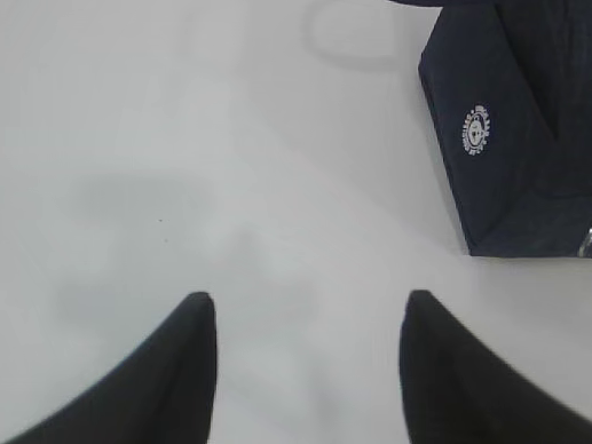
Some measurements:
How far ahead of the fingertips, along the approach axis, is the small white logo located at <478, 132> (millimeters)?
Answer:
289 mm ahead.
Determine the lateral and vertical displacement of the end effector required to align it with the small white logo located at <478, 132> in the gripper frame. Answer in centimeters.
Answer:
Move the gripper 12.5 cm to the right and 3.8 cm down.
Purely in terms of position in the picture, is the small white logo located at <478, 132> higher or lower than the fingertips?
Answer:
The small white logo located at <478, 132> is higher in the picture.
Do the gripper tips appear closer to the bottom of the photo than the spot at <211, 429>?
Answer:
No.
